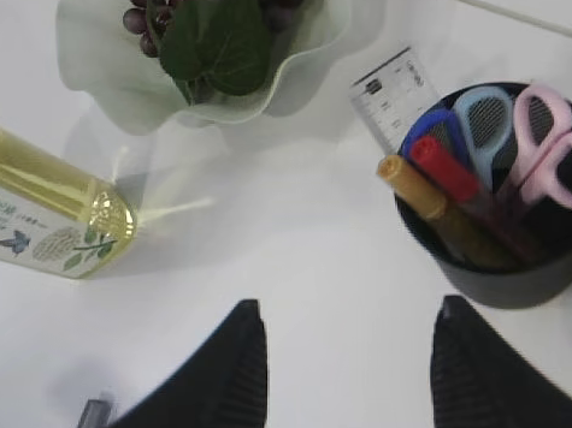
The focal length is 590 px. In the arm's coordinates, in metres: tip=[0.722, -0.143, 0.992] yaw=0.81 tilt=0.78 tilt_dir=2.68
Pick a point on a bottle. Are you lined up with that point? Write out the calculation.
Bottle: pixel (37, 213)
Where the gripper would land, going straight down: (447, 353)
Offset right in the picture ≈ -0.210 m
Offset up in the picture ≈ 0.075 m
Picture right, in the arm's axes = (cos(yaw), sin(yaw)) = (cos(0.81), sin(0.81)) = (0.689, 0.724)
Picture up, in the arm's axes = (-sin(yaw), cos(yaw)) = (-0.724, 0.689)
Move = offset right × picture right + offset up × picture up = -0.210 × (0.689, 0.724) + 0.075 × (-0.724, 0.689) = (-0.199, -0.100) m
Target = tip + move = (0.722, -0.143) + (-0.199, -0.100) = (0.523, -0.243) m
Distance to move = √((-0.199)² + (-0.100)²) = 0.223 m
Lined up (within 0.02 m)? 0.223 ≥ 0.02, so no
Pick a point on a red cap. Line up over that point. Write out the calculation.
Red cap: pixel (430, 155)
Where the gripper would land, going straight down: (447, 353)
Offset right in the picture ≈ 0.009 m (measured in the arm's xy plane; from this camera angle, the point appears left of the landing spot)
Offset up in the picture ≈ 0.068 m
Picture right, in the arm's axes = (cos(yaw), sin(yaw)) = (cos(0.81), sin(0.81)) = (0.689, 0.724)
Picture up, in the arm's axes = (-sin(yaw), cos(yaw)) = (-0.724, 0.689)
Move = offset right × picture right + offset up × picture up = 0.009 × (0.689, 0.724) + 0.068 × (-0.724, 0.689) = (-0.043, 0.053) m
Target = tip + move = (0.722, -0.143) + (-0.043, 0.053) = (0.679, -0.090) m
Distance to move = √((-0.043)² + 0.053²) = 0.068 m
Lined up already (within 0.02 m)? 0.068 ≥ 0.02, so no
